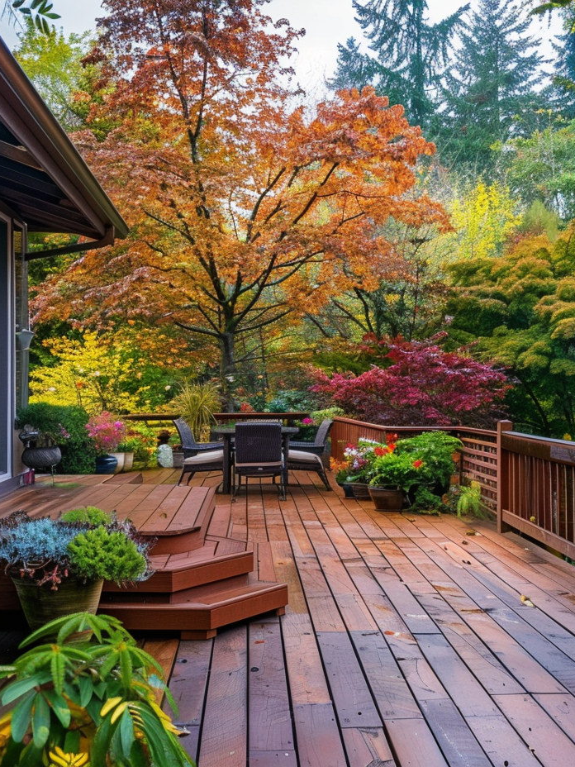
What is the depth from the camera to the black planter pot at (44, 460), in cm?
514.8
